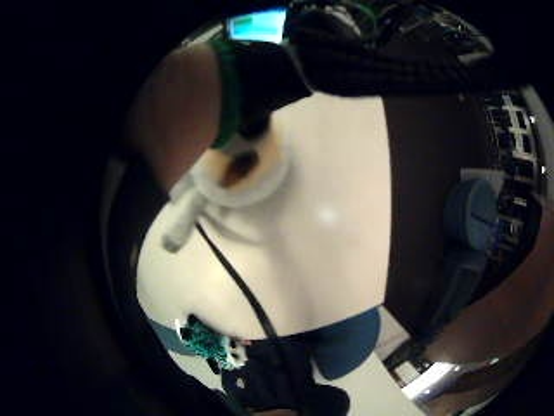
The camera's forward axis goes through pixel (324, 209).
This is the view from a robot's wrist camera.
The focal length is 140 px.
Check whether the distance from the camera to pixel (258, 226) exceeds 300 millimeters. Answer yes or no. no
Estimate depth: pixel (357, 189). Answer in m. approx. 0.175 meters
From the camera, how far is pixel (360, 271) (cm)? approx. 19.2 centimeters
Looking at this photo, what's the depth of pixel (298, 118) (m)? approx. 0.148 meters
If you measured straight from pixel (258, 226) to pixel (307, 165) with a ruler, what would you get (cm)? approx. 8.9 centimeters
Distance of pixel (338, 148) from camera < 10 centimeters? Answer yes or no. no
